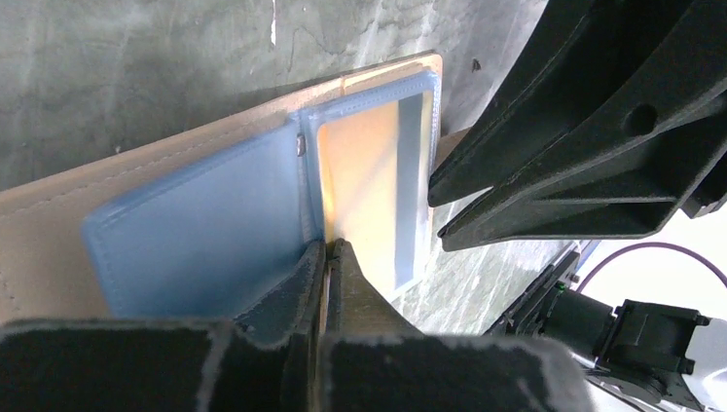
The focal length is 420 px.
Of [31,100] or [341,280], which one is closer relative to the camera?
[31,100]

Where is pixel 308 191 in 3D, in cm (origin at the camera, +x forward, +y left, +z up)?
(13.1, 1.7, 0.5)

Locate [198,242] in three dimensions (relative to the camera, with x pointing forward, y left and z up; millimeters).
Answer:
(105, 42, -9)

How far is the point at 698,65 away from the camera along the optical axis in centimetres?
10.4

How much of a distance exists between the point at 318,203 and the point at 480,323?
25.5 cm

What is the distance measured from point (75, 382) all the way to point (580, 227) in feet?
0.563

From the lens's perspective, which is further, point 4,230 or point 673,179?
point 673,179

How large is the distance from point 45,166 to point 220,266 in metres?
0.047

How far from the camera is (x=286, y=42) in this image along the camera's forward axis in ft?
0.378

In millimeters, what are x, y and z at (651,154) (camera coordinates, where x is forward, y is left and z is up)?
(146, -99, 18)

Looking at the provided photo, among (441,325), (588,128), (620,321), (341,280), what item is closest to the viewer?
(341,280)

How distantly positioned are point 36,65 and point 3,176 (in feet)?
0.072

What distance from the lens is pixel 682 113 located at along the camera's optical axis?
11.0 cm

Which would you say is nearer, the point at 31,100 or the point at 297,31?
the point at 31,100

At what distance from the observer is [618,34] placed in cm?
13.9

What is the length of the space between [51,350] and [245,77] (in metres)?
0.090

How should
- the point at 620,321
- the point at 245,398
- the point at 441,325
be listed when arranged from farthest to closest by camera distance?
the point at 620,321, the point at 441,325, the point at 245,398

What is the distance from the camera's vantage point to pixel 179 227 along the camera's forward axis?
0.099 meters

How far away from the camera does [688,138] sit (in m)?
0.131

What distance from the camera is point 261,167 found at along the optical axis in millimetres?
113

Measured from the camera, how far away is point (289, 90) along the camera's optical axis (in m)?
0.121

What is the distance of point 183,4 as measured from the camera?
9.1 centimetres

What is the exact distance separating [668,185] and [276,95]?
0.133 meters
